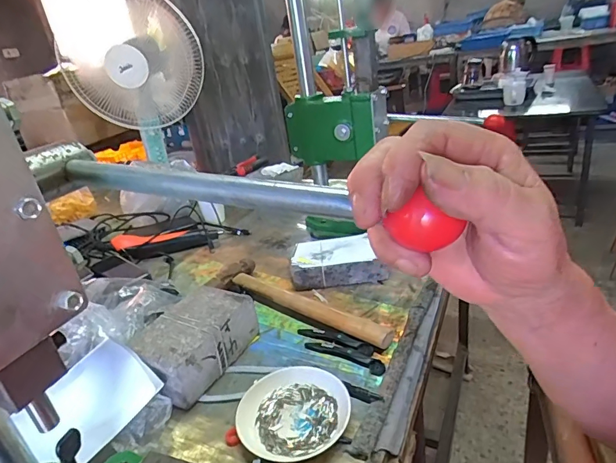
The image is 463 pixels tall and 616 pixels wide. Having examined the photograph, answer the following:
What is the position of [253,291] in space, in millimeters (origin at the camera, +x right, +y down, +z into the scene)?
(-86, 94, 673)

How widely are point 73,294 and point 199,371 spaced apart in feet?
0.95

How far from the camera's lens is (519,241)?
17.0 cm

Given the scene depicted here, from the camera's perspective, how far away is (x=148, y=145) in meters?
1.46

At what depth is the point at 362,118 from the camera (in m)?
0.73

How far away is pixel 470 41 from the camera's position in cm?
218.1

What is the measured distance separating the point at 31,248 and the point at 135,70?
1136mm

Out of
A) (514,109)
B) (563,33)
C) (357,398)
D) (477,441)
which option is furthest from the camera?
(563,33)

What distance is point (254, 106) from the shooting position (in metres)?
1.92

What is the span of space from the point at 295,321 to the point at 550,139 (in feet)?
6.99

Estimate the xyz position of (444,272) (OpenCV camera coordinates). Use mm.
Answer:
(69, 21, 218)

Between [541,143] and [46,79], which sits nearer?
[46,79]

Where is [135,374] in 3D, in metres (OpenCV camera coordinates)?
(-0.192, 0.159, 0.476)

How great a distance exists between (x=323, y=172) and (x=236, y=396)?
1.606 ft

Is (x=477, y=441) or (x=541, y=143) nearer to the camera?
(x=477, y=441)

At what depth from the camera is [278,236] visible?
2.834 feet

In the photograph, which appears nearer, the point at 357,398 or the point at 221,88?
the point at 357,398

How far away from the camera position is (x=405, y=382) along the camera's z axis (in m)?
0.48

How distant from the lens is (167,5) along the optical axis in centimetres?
113.6

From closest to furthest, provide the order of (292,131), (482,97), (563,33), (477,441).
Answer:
(292,131)
(477,441)
(482,97)
(563,33)

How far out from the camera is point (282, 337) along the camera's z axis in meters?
0.59

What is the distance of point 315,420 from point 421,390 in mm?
128
